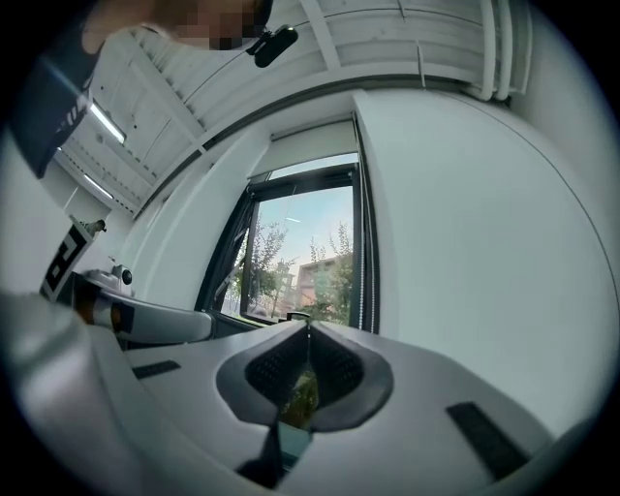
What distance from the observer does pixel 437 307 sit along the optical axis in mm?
124

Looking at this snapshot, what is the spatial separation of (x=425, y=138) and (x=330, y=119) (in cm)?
101.2

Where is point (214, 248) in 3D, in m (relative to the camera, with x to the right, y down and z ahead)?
(-0.509, -0.008, 0.682)

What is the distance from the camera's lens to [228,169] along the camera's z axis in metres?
0.736

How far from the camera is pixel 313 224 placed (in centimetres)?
77.5

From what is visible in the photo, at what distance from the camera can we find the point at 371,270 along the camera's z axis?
15.44 inches

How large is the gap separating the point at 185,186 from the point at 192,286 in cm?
128.8

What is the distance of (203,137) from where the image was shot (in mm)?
1199

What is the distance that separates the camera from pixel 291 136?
1043mm

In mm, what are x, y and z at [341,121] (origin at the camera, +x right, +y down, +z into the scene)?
(234, -1015, 921)

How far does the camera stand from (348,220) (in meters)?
0.715

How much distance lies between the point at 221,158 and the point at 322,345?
40.90 inches

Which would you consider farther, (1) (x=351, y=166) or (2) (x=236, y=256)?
(2) (x=236, y=256)

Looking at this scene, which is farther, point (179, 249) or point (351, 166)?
point (351, 166)

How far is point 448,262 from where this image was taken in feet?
0.460

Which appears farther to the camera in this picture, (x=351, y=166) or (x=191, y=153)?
(x=191, y=153)

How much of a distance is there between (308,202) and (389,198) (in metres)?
0.664
